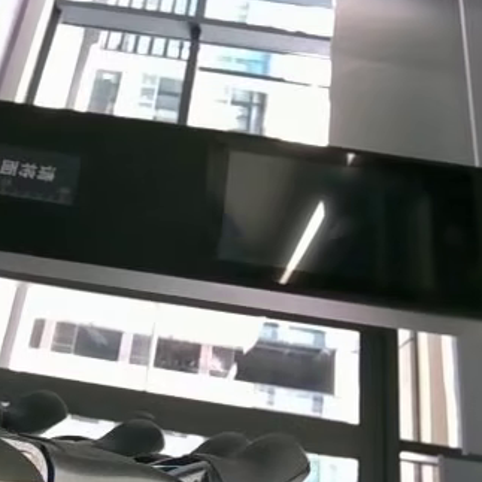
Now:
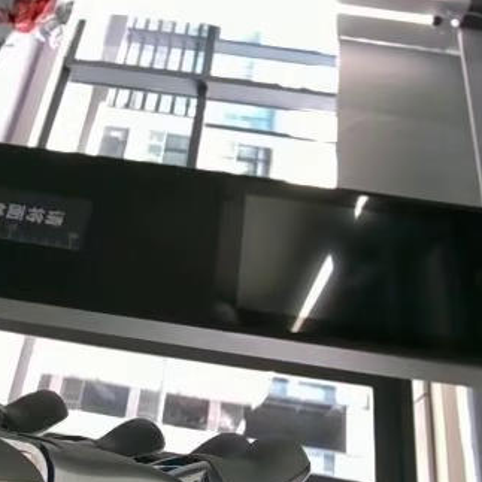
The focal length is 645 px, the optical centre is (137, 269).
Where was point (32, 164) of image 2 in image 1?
[24, 121]
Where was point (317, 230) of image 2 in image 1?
[303, 186]
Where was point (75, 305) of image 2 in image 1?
[67, 257]
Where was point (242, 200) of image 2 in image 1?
[227, 158]
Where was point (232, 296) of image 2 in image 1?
[219, 249]
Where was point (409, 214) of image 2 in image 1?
[396, 169]
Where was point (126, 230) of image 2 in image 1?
[116, 185]
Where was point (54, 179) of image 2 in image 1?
[46, 136]
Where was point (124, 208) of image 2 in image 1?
[114, 163]
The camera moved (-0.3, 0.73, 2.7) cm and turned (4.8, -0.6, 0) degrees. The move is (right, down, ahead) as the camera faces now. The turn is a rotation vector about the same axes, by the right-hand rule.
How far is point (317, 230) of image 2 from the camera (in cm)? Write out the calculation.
Match in image 1: (303, 186)
Lens distortion: small
With the camera's turn undone = (303, 186) rotated by (-4.8, 0.6, 0) degrees = (309, 240)
Parallax in y = 240 − 230 = 10 px
Pixels from centre = 240 − 269 = -29 px
Depth = (focal length × move down − pixels from centre × move ahead) ÷ parallax = (645 × 0.73 − (-29) × 2.7) ÷ 10 = (470.85 − (-78.3)) ÷ 10 = 549.15 ÷ 10 = 54.9 cm
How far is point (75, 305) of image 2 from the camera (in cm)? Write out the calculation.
Match in image 1: (67, 257)
Lens distortion: small
With the camera's turn undone = (67, 257) rotated by (-4.8, 0.6, 0) degrees = (74, 311)
Parallax in y = 311 − 305 = 6 px, too small to triangulate
Estimated depth ≈ 52.2 cm
